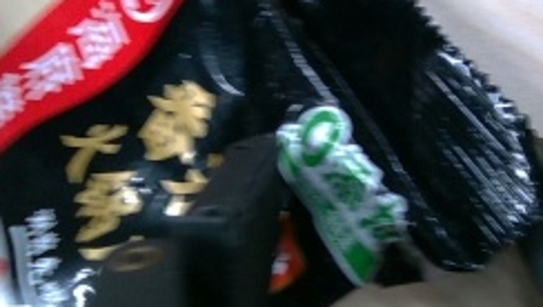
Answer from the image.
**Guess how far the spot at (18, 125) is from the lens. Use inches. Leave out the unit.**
6.4

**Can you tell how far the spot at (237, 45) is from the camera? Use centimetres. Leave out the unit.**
12.9

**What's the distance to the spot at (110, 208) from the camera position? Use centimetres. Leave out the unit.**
13.7

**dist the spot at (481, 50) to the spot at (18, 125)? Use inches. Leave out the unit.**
5.5

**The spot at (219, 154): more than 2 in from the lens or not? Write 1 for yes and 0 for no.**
1

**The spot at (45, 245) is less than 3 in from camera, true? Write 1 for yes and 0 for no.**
0

